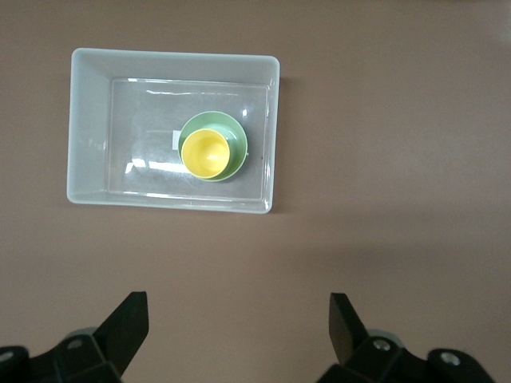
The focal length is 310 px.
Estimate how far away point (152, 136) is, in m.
0.572
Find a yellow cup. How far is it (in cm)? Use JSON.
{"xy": [204, 152], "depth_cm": 51.0}
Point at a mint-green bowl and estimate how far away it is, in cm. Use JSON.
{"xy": [219, 121], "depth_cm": 55.5}
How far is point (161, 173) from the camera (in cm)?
57.4
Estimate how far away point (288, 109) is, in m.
0.568
